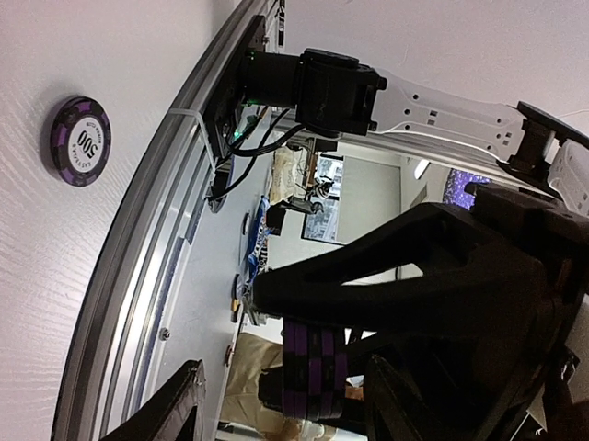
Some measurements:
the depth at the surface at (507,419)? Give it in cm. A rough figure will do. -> 8 centimetres
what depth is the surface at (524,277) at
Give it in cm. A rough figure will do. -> 6 centimetres
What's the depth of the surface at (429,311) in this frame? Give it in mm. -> 69 millimetres
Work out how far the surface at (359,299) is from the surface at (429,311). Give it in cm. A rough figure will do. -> 2 centimetres
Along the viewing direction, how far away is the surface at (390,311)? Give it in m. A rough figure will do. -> 0.07 metres
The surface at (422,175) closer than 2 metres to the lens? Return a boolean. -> false
